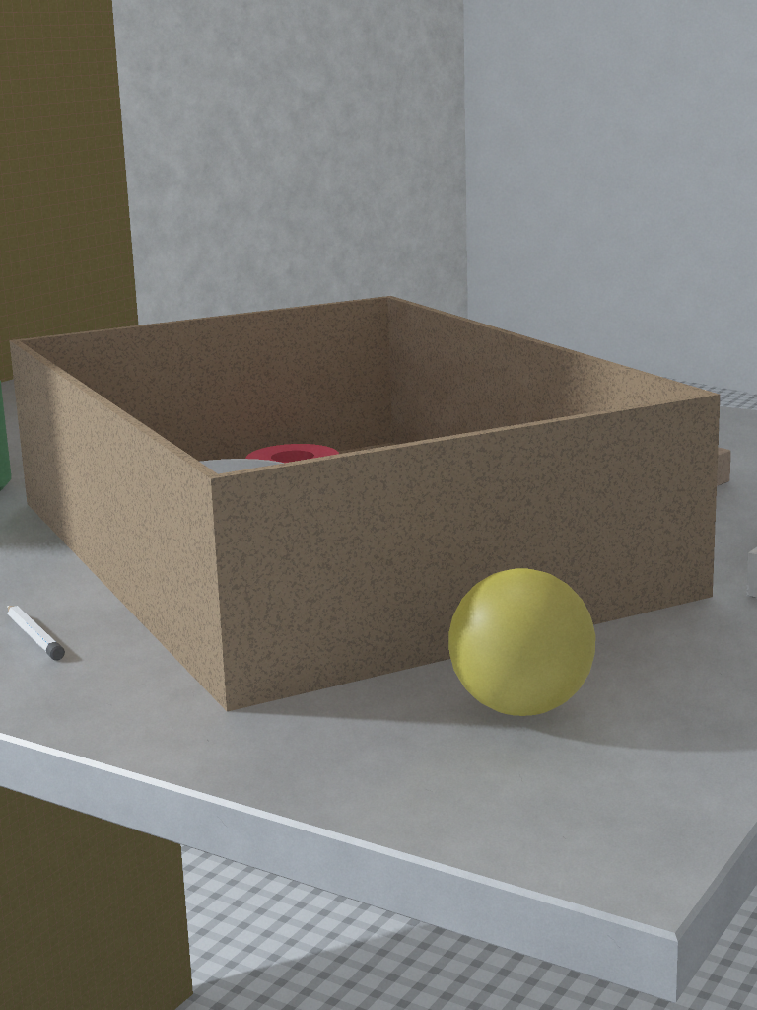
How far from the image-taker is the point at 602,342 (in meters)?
5.259

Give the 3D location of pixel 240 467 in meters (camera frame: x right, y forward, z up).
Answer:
(-0.098, 1.053, 0.027)

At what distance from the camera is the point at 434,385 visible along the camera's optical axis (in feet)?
3.658

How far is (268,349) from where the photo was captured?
3.694ft

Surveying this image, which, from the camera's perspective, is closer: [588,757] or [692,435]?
[588,757]

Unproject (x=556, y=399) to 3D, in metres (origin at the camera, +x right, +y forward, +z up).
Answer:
(0.115, 0.966, 0.068)

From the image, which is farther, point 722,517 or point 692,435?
point 722,517

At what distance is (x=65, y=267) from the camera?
1.523 metres

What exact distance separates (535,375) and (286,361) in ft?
0.761

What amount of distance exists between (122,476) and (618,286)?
4.482 m

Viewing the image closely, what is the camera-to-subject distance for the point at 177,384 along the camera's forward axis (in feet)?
3.610

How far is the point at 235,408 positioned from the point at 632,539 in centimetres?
40.2

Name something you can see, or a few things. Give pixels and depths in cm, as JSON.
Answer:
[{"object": "ball", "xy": [521, 642], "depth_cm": 68.3}]

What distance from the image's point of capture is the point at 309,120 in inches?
199.20

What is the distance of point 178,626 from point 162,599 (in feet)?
0.087

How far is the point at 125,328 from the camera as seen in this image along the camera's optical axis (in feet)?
3.516

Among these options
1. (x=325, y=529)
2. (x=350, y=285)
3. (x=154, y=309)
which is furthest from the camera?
(x=350, y=285)

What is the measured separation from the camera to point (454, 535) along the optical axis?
2.525 ft
